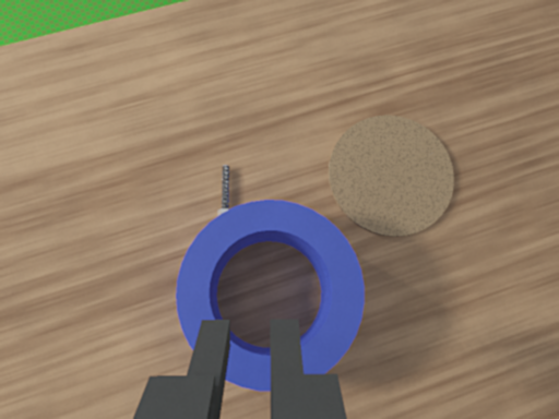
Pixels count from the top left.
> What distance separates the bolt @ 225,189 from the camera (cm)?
About 32 cm from the camera.
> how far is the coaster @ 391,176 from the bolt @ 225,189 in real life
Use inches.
Roughly 5 in.
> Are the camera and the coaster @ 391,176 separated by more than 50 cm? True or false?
false
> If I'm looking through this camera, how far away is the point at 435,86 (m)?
I'd estimate 0.35 m.
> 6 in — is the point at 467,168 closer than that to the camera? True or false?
false
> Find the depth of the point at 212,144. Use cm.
Estimated at 33 cm.
